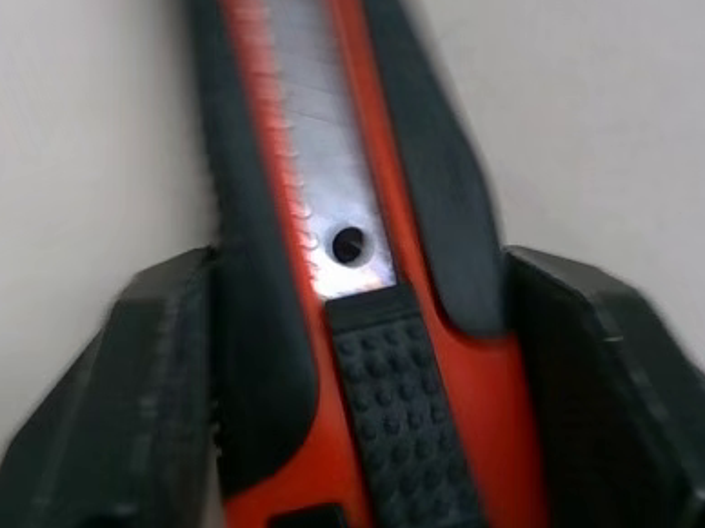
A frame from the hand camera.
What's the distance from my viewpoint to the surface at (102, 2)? Depth: 10.4 cm.
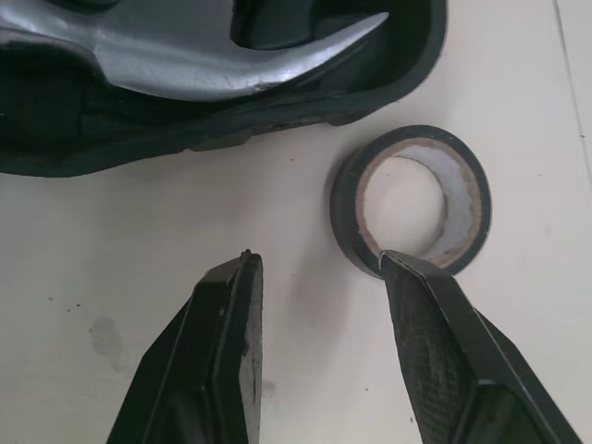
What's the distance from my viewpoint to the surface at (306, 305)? Depth: 12.1 cm.
